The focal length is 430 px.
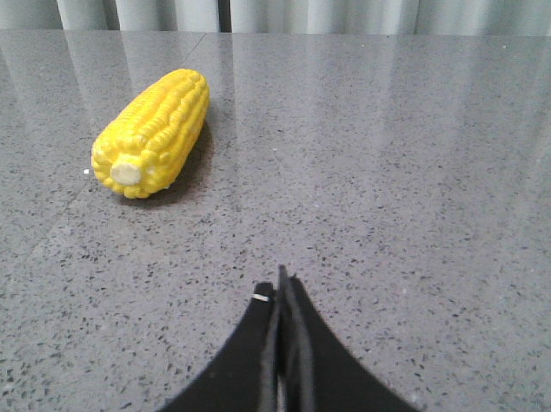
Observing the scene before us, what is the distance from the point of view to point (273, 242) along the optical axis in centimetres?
22.8

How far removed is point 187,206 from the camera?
0.256 meters

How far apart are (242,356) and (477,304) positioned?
15.1 centimetres

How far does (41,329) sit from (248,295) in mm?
88

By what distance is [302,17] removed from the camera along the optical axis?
0.649m

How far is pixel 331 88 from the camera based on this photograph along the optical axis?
437 mm

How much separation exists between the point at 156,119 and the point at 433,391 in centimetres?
19.5

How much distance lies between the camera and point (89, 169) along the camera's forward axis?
0.293 m

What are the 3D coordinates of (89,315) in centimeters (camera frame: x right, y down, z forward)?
(-8.0, 4.7, 18.7)

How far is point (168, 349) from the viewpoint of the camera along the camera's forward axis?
17.2 centimetres

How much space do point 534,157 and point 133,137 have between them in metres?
0.275

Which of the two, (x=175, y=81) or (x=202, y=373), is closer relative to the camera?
(x=202, y=373)

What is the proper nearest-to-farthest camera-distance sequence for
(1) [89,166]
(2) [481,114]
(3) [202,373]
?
(3) [202,373] → (1) [89,166] → (2) [481,114]

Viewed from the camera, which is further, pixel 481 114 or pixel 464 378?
pixel 481 114

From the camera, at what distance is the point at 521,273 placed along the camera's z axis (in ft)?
0.689

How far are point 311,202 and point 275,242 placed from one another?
0.044 m

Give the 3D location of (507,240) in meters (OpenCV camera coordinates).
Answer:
(0.124, 0.018, 0.231)

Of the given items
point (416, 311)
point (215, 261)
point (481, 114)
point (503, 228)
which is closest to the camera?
point (416, 311)

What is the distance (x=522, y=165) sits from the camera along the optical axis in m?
0.302

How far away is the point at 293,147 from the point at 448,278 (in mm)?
158

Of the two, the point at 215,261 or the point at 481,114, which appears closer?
the point at 215,261

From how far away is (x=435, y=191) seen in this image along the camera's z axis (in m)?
0.273

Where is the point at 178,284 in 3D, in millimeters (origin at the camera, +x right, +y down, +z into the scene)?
(-45, 37, 202)
